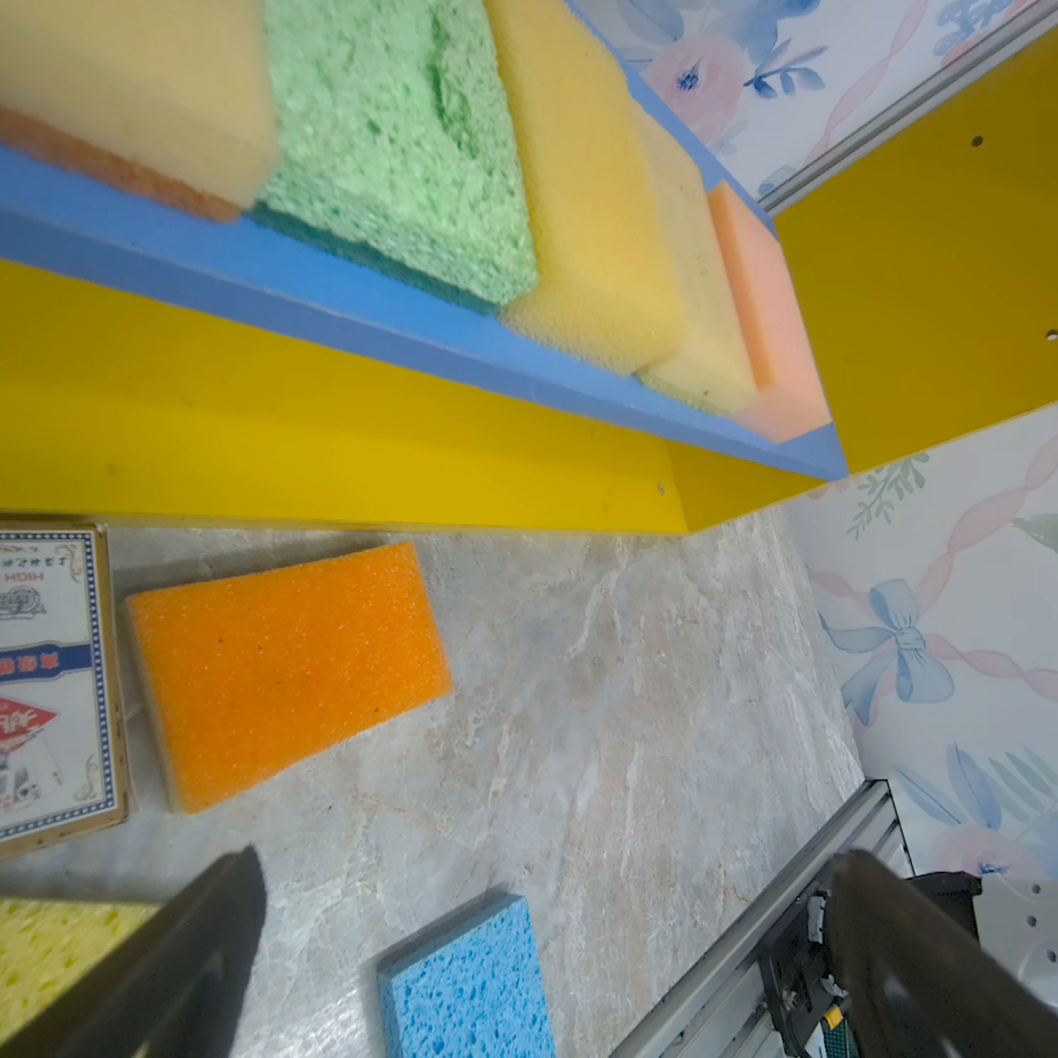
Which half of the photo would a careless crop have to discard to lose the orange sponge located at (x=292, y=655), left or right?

left

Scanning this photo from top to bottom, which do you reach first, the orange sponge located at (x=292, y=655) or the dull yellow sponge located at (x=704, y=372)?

the dull yellow sponge

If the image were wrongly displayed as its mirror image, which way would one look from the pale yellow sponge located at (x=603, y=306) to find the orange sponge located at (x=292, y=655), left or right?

right

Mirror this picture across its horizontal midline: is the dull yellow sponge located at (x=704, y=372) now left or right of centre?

right

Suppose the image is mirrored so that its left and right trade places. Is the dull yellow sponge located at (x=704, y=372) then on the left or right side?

left

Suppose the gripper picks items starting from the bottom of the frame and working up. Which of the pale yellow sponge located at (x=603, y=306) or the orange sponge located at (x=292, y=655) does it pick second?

the pale yellow sponge

